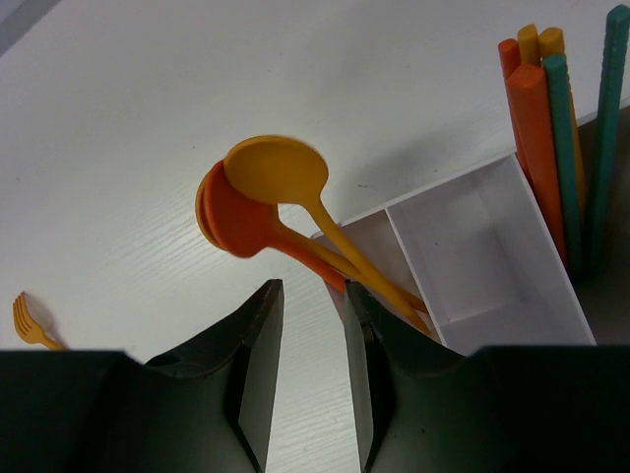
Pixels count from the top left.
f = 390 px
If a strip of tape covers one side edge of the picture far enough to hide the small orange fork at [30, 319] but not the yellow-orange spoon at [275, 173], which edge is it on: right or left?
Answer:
left
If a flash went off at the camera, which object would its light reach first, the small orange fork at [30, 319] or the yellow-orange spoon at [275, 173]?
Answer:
the yellow-orange spoon
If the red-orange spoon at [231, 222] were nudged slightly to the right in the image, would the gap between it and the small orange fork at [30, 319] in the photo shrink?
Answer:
no
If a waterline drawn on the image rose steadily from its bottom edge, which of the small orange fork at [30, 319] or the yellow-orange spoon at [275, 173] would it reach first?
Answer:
the small orange fork
